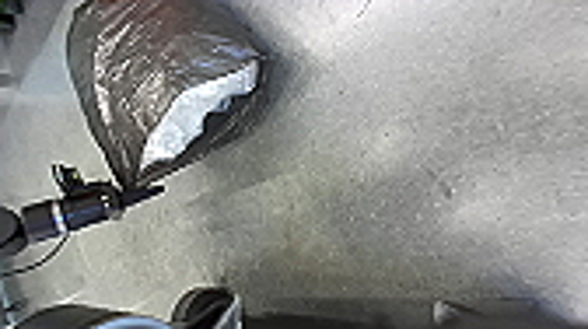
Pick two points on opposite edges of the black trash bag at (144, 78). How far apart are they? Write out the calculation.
Physical size ≈ 28.4 cm
Opposite edges: (85, 108), (245, 28)
Size in the image = √((245 - 85)² + (108 - 28)²) = 179 px
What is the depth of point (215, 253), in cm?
73.1
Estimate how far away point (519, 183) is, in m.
0.364
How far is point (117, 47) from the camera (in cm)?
46.1
